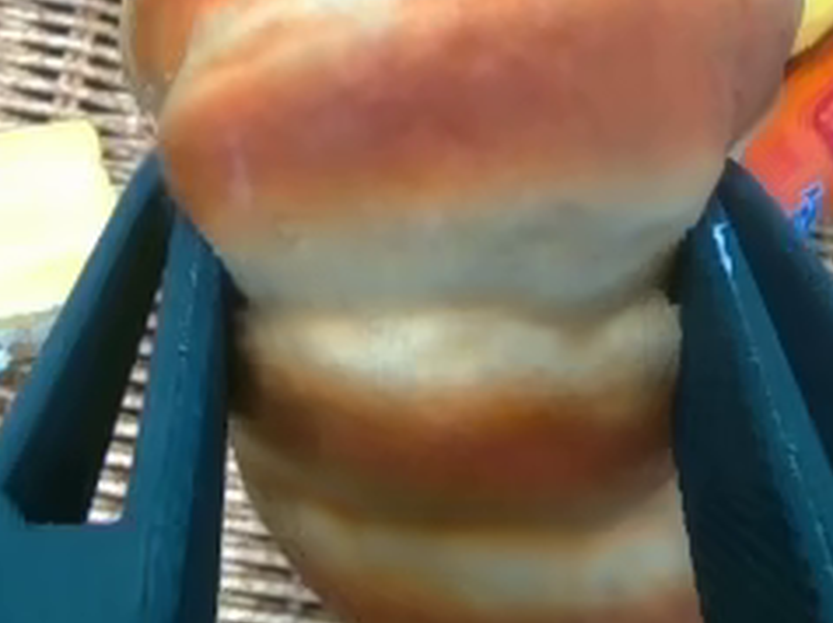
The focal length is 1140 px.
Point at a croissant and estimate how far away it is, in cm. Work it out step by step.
Pixel: (446, 246)
Endpoints: (161, 149), (687, 229)
Size in the image = sqrt((687 - 161)^2 + (229 - 149)^2) = 532 px
Physical size: about 4.5 cm
Depth = focal length * physical size / size in the image = 1140 * 4.5 / 532 = 9.6 cm
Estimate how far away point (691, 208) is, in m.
0.10
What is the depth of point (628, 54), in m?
0.09
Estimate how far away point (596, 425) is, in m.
0.10
